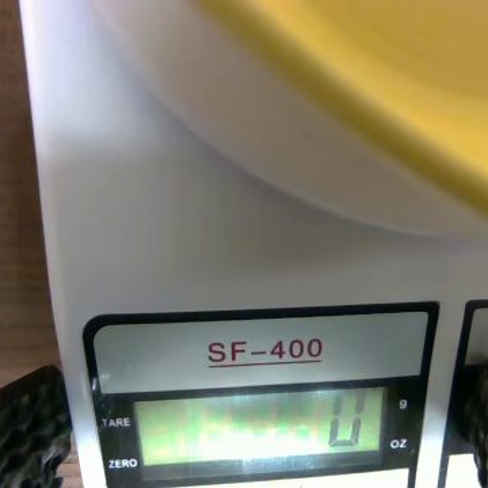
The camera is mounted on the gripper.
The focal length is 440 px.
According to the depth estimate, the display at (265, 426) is 9.1cm from the camera.
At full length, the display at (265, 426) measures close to 5.0cm.
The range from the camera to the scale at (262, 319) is 8.3cm.
